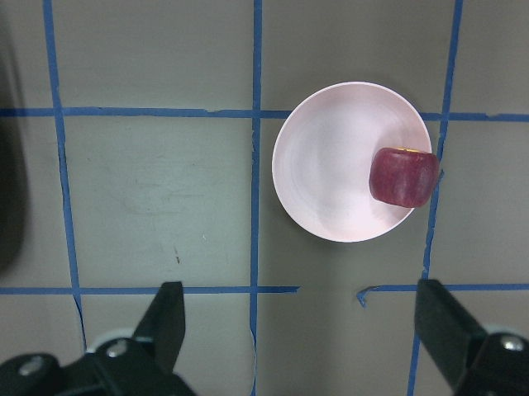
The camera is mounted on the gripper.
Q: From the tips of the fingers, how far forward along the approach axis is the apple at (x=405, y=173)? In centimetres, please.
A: 27.9
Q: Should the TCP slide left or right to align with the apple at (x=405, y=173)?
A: right
